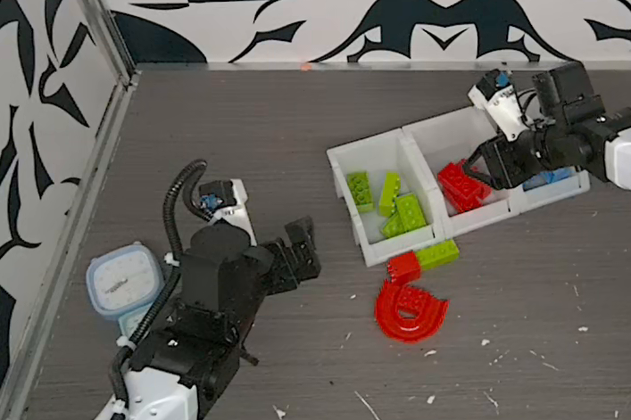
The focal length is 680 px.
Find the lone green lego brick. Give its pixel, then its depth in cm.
(359, 181), 104.4 cm
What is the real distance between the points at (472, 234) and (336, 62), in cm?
47.4
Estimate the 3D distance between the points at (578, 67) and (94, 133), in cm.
86.9
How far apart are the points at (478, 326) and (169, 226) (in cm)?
48.1
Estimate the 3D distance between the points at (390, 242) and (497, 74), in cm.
28.1
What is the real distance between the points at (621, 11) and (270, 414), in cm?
87.3
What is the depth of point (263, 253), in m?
0.754
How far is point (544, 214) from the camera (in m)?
1.029
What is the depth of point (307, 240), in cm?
77.4
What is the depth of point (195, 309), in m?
0.638
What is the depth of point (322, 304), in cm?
94.2
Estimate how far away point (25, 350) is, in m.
0.950
